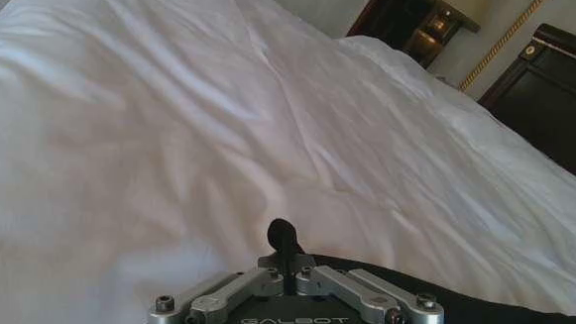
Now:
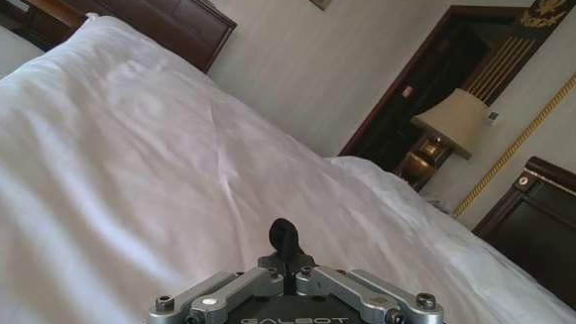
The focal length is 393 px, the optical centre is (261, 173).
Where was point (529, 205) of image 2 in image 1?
[533, 74]
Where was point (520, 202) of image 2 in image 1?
[525, 72]
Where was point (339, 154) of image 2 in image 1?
[347, 34]
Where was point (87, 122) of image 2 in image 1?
[143, 5]
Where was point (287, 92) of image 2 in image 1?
out of view
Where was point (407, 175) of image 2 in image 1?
[415, 53]
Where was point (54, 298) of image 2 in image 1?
[182, 118]
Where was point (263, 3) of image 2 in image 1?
out of view
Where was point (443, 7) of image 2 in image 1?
out of view
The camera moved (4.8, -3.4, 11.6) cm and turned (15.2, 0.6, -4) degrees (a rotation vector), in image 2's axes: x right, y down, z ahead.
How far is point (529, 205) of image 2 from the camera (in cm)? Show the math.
Match in image 1: (533, 74)
Lens distortion: small
Without the rotation = (533, 74) rotated by (-15.2, -0.6, 4) degrees = (523, 199)
Disparity in x = 523 - 529 = -6 px, too small to triangulate
Depth ≈ 202.2 cm
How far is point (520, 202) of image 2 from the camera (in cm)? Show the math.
Match in image 1: (525, 72)
Lens distortion: small
Without the rotation = (525, 72) rotated by (-15.2, -0.6, 4) degrees = (515, 196)
Disparity in y = 196 - 202 = -6 px, too small to triangulate
Depth ≈ 206.4 cm
